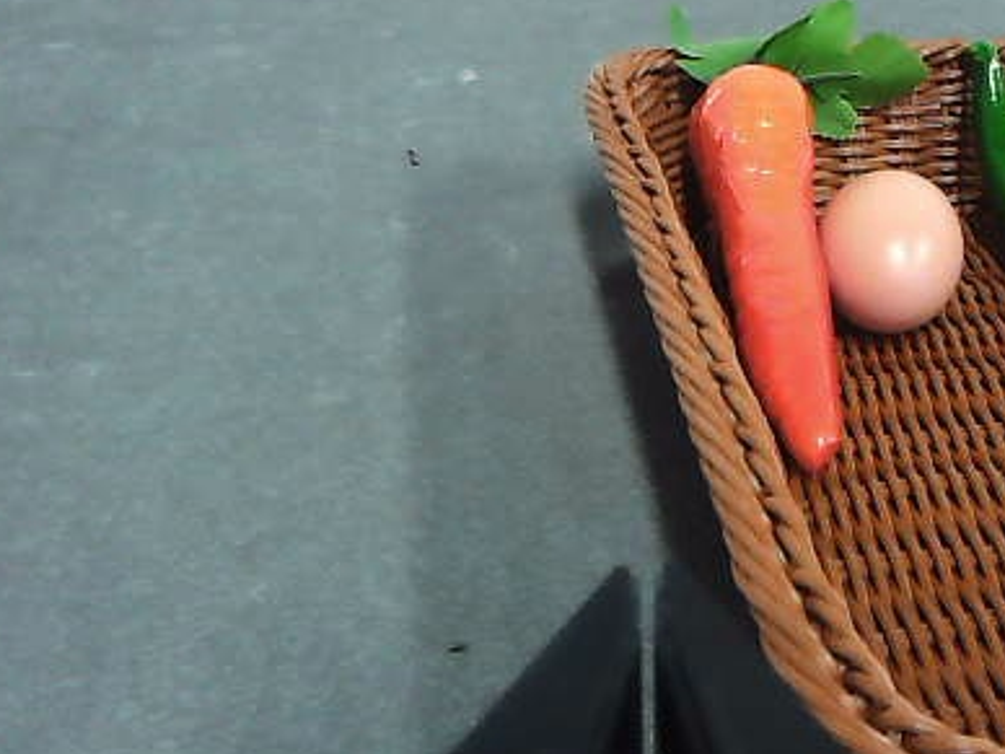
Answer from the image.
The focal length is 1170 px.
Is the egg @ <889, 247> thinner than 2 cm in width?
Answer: No
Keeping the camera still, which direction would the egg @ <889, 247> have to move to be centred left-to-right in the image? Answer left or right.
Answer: Left
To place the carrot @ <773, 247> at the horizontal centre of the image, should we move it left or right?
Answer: Left
